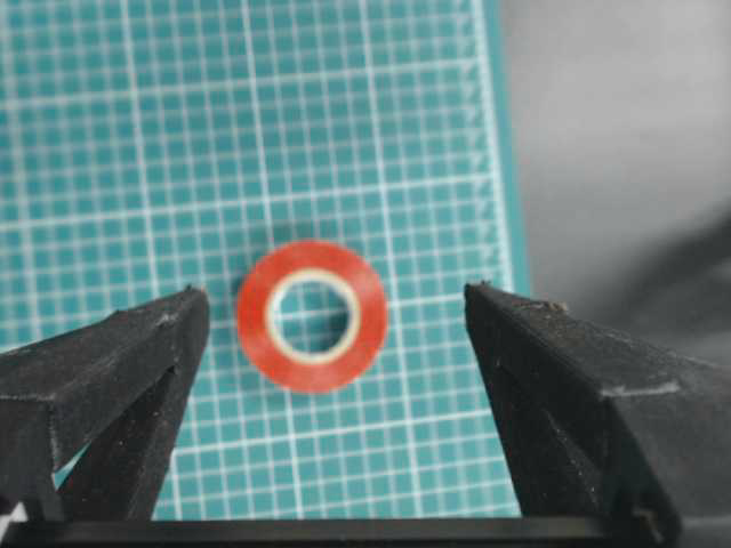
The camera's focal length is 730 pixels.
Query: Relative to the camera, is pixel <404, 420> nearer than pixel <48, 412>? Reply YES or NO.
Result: NO.
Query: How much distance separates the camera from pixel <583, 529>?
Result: Estimated at 3 inches.
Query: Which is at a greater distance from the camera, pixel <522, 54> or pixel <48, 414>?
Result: It's pixel <522, 54>.
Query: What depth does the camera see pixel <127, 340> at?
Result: I'd estimate 5 inches.
